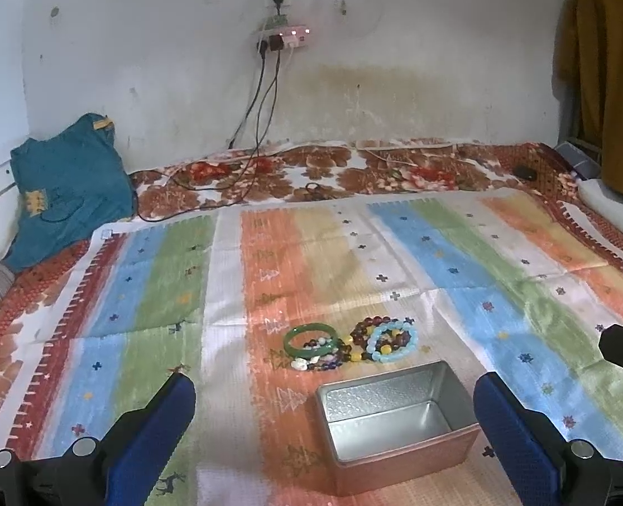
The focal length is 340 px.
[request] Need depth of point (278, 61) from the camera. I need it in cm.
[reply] 98cm
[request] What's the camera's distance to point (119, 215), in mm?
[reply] 829mm
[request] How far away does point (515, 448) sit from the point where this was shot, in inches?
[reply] 3in
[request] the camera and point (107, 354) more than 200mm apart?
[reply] yes
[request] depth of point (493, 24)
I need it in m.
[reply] 0.93m
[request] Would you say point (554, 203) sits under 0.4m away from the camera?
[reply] no
